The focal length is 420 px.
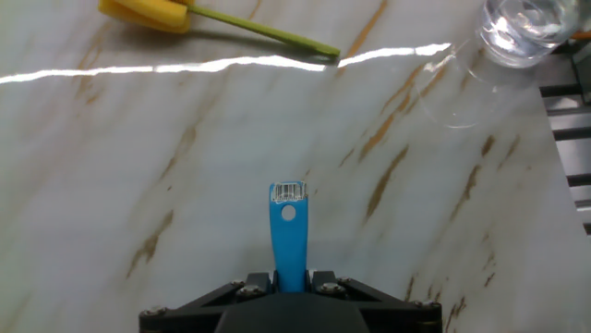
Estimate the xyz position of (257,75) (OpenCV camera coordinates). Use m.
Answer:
(-0.035, -0.073, 0.351)

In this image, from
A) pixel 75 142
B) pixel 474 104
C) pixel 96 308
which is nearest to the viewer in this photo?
pixel 96 308

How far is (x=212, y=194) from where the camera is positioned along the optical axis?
323 millimetres

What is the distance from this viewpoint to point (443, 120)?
347 millimetres

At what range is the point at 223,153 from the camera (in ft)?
1.09

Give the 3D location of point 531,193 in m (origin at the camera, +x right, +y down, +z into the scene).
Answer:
(0.185, 0.025, 0.333)

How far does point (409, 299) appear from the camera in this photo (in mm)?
309

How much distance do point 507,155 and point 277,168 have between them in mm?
187

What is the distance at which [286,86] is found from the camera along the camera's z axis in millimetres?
349

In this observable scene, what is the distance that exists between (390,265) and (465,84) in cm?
16.7

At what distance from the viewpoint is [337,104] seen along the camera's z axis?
13.65 inches

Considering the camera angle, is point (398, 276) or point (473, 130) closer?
point (398, 276)

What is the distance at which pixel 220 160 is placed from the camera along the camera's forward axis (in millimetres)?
331

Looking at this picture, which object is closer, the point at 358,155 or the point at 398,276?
the point at 398,276

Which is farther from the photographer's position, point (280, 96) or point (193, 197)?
point (280, 96)

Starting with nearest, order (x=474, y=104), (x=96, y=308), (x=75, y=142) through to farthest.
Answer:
(x=96, y=308), (x=75, y=142), (x=474, y=104)

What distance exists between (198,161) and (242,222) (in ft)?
0.20

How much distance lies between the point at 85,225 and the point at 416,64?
11.62 inches

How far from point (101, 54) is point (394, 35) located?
251 millimetres

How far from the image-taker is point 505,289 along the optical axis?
12.32 inches

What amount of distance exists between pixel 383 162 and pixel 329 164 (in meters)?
0.04

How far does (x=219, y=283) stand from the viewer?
1.004 feet

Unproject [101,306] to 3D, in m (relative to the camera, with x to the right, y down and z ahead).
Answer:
(-0.141, 0.102, 0.299)
